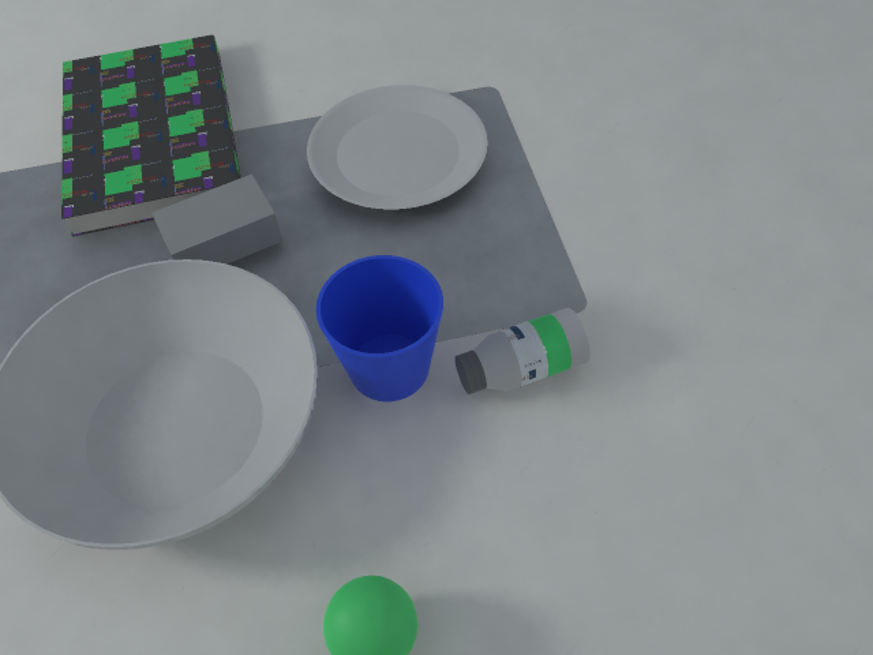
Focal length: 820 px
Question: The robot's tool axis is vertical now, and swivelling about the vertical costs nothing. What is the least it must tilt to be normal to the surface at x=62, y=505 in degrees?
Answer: 43

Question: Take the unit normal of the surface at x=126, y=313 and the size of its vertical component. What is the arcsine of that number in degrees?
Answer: 42

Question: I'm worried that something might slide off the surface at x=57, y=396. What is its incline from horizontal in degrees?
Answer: 41

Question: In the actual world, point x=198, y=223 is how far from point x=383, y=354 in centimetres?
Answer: 23.7

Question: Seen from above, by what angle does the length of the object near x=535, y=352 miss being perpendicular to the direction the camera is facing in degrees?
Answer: 21

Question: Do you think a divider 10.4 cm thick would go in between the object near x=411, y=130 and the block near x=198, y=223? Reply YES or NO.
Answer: NO

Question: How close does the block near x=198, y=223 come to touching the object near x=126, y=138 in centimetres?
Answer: 0.9

